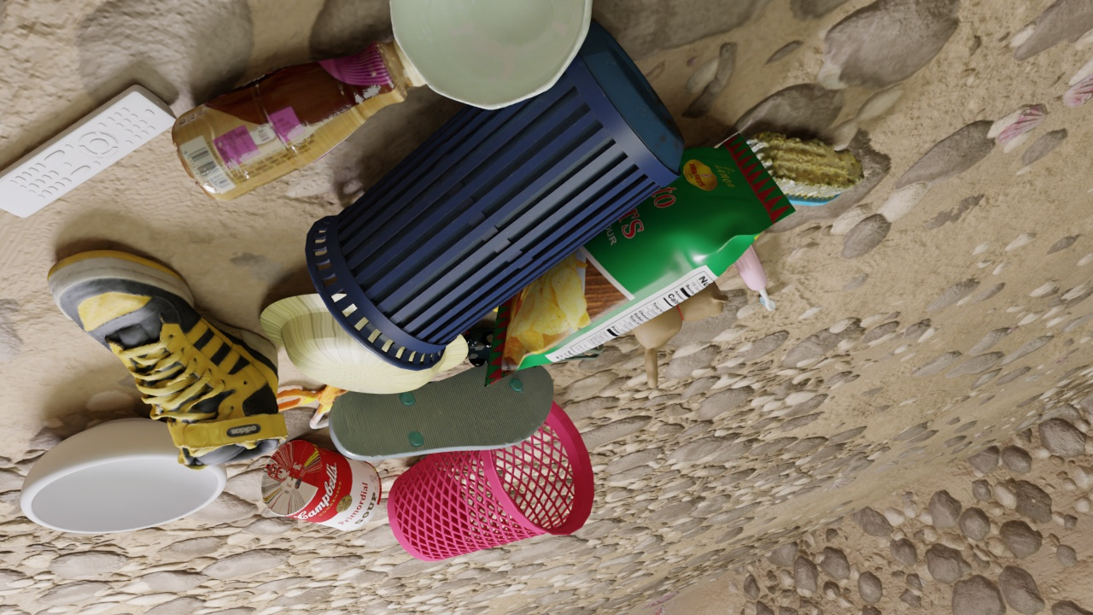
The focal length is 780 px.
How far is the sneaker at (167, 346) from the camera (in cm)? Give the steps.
Edge pixels: (98, 250), (260, 456)
Physical size parallel to the image plane: about 21.0 cm
Apparent size = sqrt((260 - 98)^2 + (456 - 250)^2) = 262 px
Depth = focal length * physical size / apparent size = 780 * 21.0 / 262 = 62.5 cm
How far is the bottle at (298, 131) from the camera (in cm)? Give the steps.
Edge pixels: (184, 166), (409, 62)
Physical size parallel to the image plane: about 15.4 cm
Apparent size = sqrt((409 - 184)^2 + (166 - 62)^2) = 248 px
Depth = focal length * physical size / apparent size = 780 * 15.4 / 248 = 48.4 cm
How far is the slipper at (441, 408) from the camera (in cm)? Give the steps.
Edge pixels: (329, 423), (553, 401)
Physical size parallel to the image plane: about 24.2 cm
Apparent size = sqrt((553 - 329)^2 + (423 - 401)^2) = 225 px
Depth = focal length * physical size / apparent size = 780 * 24.2 / 225 = 83.9 cm
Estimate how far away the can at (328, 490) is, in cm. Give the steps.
Edge pixels: (264, 470), (380, 498)
Physical size parallel to the image plane: about 14.2 cm
Apparent size = sqrt((380 - 264)^2 + (498 - 470)^2) = 119 px
Depth = focal length * physical size / apparent size = 780 * 14.2 / 119 = 93.1 cm
